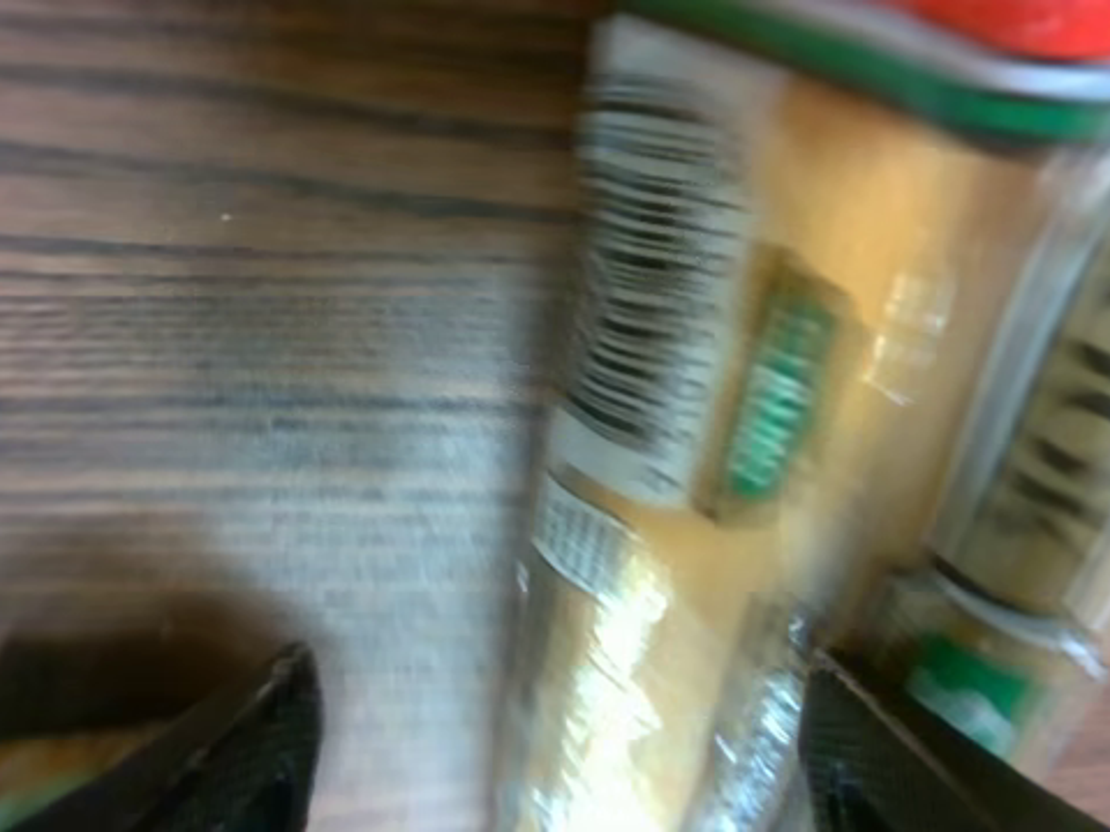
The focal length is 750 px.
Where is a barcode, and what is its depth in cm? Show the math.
Position in the image: (667, 239)
Edge pixels: (642, 494), (672, 86)
Span in the image = sqrt((672 - 642)**2 + (494 - 86)**2) = 409 px
True span ~ 4.7 cm
Distance = focal length * true span / span in the image = 750 * 4.7 / 409 = 8.6 cm
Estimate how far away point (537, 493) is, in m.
0.121
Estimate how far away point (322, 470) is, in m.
0.115
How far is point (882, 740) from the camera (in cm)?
7.3
